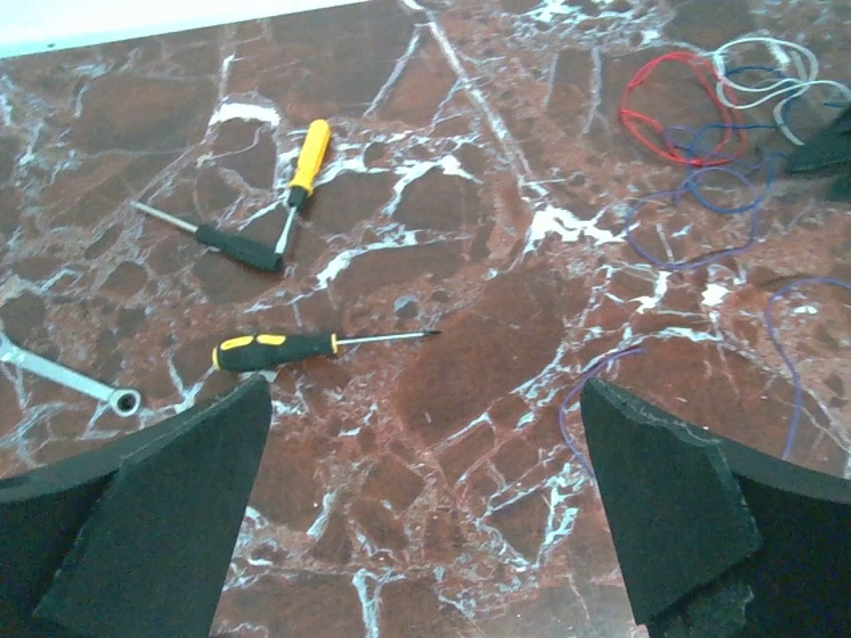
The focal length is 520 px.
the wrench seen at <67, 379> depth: 37.0cm
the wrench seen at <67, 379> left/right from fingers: left 25.2cm
